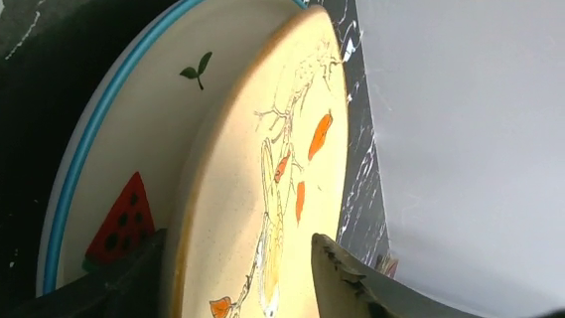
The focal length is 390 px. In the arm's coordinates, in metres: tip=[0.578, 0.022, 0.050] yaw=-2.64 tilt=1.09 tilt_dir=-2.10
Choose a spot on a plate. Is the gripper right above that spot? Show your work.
Plate: at (140, 122)
Going straight down, the gripper lands at: (173, 216)
Error right in the picture ≈ -0.025 m
Error up in the picture ≈ 0.047 m
Picture right, in the arm's axes = (cos(yaw), sin(yaw)) = (cos(-2.64), sin(-2.64)) = (-0.877, -0.481)
Picture up, in the arm's axes = (-sin(yaw), cos(yaw)) = (0.481, -0.877)
Move = error right × picture right + error up × picture up = -0.025 × (-0.877, -0.481) + 0.047 × (0.481, -0.877) = (0.045, -0.029) m
New position = tip + move = (0.578, 0.022) + (0.045, -0.029) = (0.623, -0.007) m
Length of the move = √(0.045² + (-0.029)²) = 0.054 m
Lined up (within 0.02 m)? 0.054 ≥ 0.02, so no
